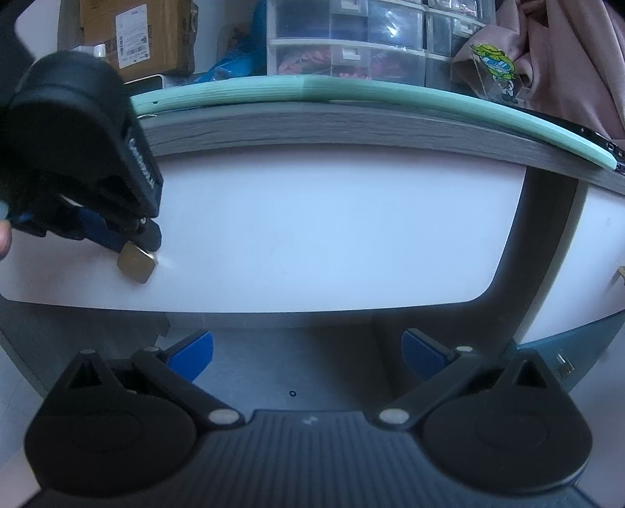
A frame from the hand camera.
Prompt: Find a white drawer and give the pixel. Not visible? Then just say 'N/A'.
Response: (332, 235)

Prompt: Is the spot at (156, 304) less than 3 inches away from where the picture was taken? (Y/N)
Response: N

